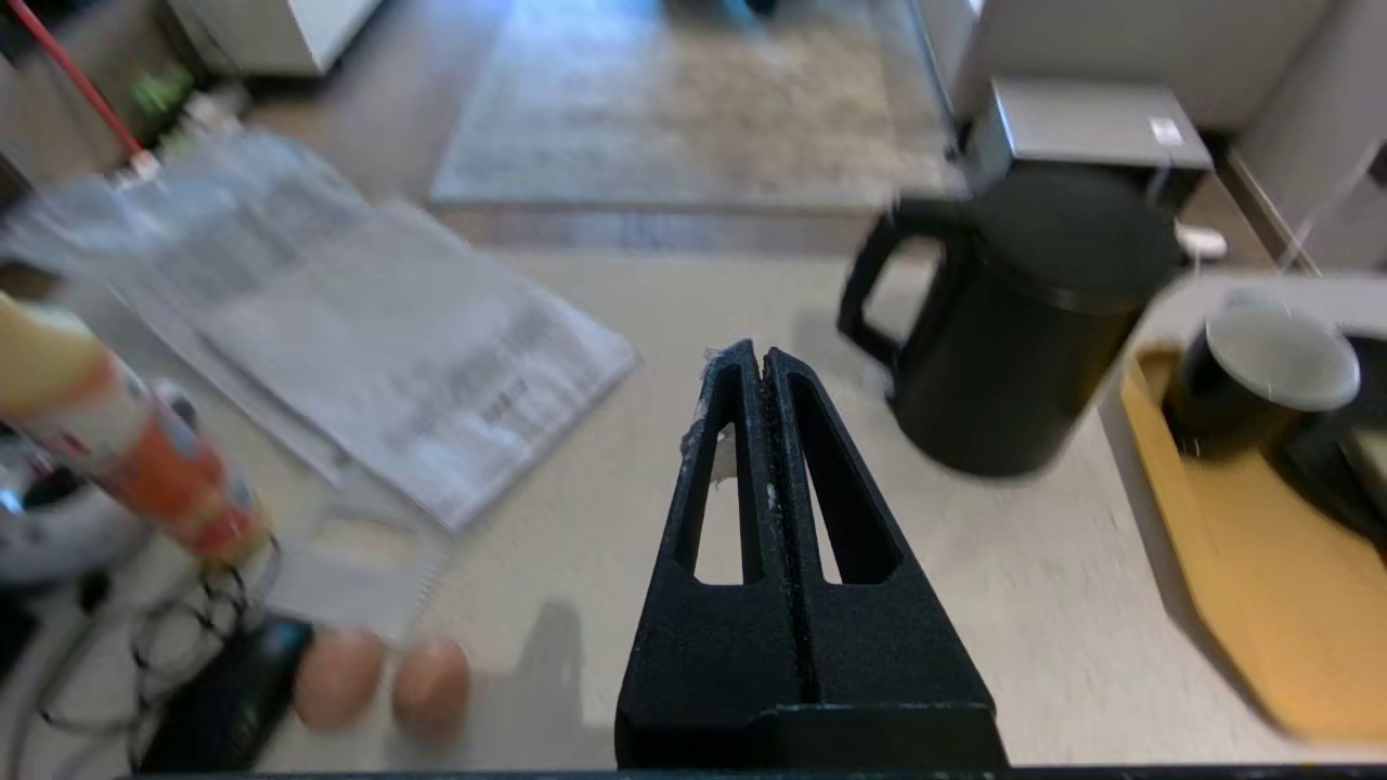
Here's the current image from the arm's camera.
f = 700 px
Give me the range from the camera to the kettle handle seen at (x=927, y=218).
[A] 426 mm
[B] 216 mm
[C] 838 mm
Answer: A
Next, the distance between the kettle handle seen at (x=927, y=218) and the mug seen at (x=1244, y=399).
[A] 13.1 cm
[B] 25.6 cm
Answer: B
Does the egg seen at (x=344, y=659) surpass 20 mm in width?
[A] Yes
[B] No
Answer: A
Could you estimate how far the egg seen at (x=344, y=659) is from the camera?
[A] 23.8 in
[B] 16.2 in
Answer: B
